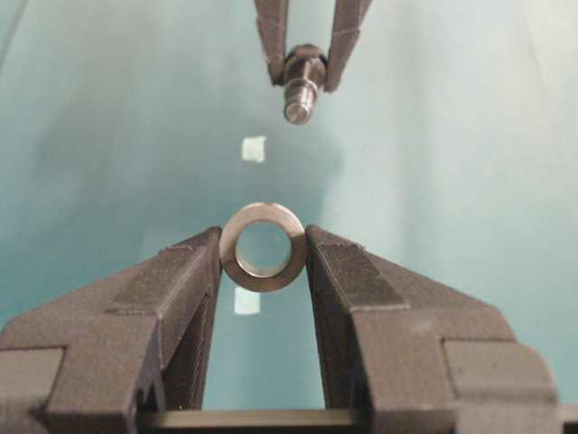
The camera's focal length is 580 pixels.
Q: What is the depth value of the spot at x=520, y=247? Reply in plain English.
A: Looking through the camera, the spot at x=520, y=247 is about 0.298 meters away.
Q: What is the distance between the camera and the spot at x=100, y=122? Reply in plain English.
A: From the lens, the spot at x=100, y=122 is about 0.305 meters away.
Q: Which is closest to the camera between the spot at x=349, y=219 and the spot at x=396, y=291? Reply in plain English.
A: The spot at x=349, y=219 and the spot at x=396, y=291 differ in depth, and the closer of them is the spot at x=396, y=291.
Q: How far apart, point to point, are the spot at x=520, y=247 and the spot at x=396, y=190? Reply in plain English.
A: The spot at x=520, y=247 and the spot at x=396, y=190 are 0.071 meters apart.
Q: I'd like the distance from the camera to the spot at x=455, y=233. Reply in plain English.
A: In camera coordinates, the spot at x=455, y=233 has a depth of 0.297 meters.
Q: For this image, determine the depth of the spot at x=545, y=313. Reply in plain English.
A: Judging by eye, the spot at x=545, y=313 is 0.281 meters from the camera.
Q: Distance of the spot at x=396, y=190 from the lens? Reply in plain English.
A: From the lens, the spot at x=396, y=190 is about 0.307 meters away.
